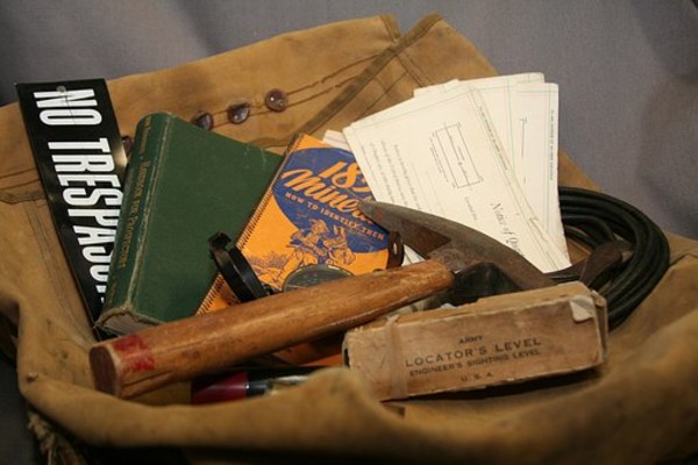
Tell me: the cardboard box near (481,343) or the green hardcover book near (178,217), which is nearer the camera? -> cardboard box
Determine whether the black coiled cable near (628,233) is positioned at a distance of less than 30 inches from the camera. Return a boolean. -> False
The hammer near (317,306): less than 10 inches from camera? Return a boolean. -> False
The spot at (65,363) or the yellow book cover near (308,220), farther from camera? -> yellow book cover near (308,220)
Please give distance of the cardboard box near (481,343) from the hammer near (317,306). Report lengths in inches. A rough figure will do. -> 4
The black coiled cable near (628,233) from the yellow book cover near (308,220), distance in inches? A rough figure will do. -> 9
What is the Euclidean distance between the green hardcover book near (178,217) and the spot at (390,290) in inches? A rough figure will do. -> 7
